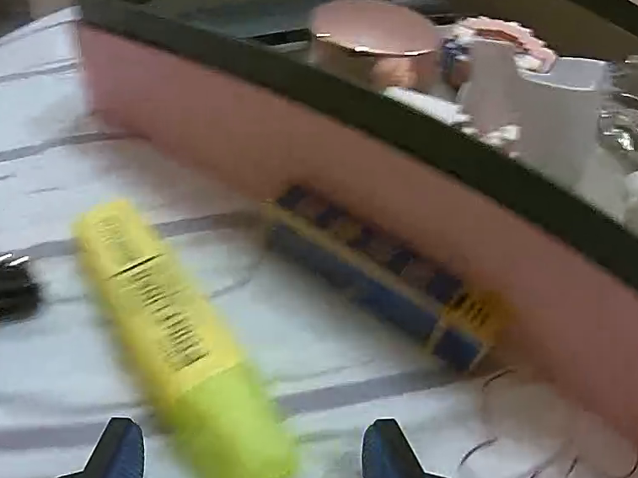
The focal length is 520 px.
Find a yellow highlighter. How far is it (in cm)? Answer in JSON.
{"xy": [206, 391], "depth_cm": 12.3}
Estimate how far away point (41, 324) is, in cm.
14.9
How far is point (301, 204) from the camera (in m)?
0.155
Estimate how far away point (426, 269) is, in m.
0.140
